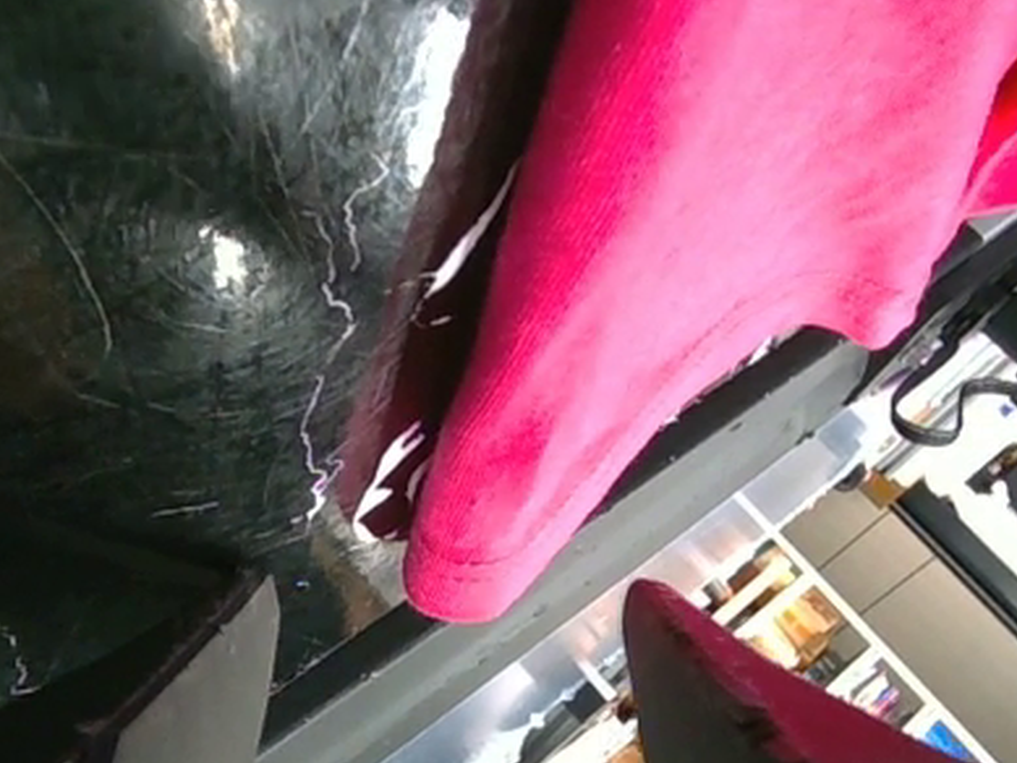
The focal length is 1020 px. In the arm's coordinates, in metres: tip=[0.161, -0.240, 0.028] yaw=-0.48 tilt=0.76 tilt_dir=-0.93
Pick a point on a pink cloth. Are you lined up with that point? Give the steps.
Pink cloth: pixel (848, 37)
Where the gripper would land if it went straight down: (358, 495)
Error right in the picture ~ 0.072 m
Error up in the picture ~ 0.053 m
Picture right, in the arm's axes = (cos(yaw), sin(yaw)) = (cos(-0.48), sin(-0.48)) = (0.887, -0.462)
Picture up, in the arm's axes = (-sin(yaw), cos(yaw)) = (0.462, 0.887)
Move = error right * picture right + error up * picture up = 0.072 * (0.887, -0.462) + 0.053 * (0.462, 0.887) = (0.088, 0.014) m
Target = tip + move = (0.161, -0.240) + (0.088, 0.014) = (0.249, -0.226) m
Length of the move = sqrt(0.088**2 + 0.014**2) = 0.089 m
Lined up (within 0.02 m)? 0.089 >= 0.02, so no
